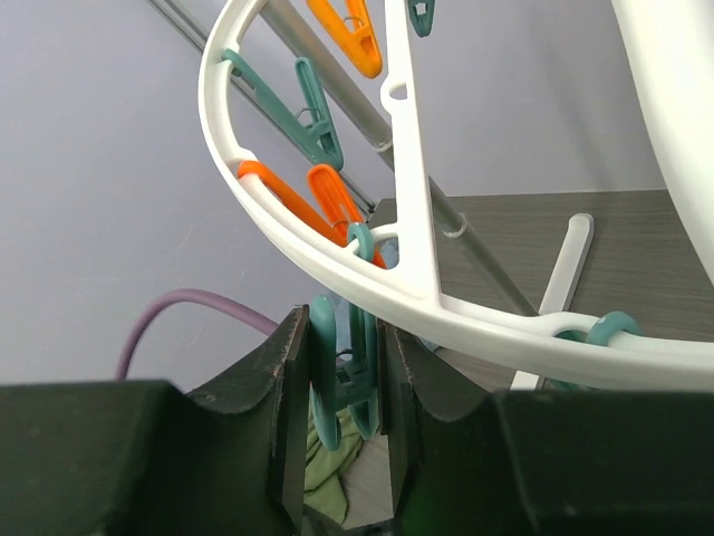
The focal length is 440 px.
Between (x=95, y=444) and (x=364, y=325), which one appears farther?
(x=364, y=325)

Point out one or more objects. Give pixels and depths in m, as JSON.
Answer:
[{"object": "teal clip", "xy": [340, 370], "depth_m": 0.124}]

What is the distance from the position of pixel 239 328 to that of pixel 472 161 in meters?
0.56

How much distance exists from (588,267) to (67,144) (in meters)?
0.81

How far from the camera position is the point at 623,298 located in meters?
0.54

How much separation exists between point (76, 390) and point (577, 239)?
0.66 meters

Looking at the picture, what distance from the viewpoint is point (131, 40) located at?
0.73m

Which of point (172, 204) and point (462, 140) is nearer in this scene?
point (462, 140)

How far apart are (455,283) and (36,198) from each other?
2.228 feet

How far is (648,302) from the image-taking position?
1.693 ft

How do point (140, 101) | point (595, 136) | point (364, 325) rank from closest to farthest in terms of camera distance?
point (364, 325) → point (595, 136) → point (140, 101)

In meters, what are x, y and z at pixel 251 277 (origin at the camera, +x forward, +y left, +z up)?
(0.914, 0.224, -0.021)

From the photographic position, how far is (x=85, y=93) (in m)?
0.70

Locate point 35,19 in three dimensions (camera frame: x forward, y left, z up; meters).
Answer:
(0.649, 0.484, 0.371)

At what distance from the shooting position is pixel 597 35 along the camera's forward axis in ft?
1.48

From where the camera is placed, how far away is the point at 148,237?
2.561ft

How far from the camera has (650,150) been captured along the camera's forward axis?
54.1cm

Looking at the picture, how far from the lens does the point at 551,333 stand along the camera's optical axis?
0.333 feet
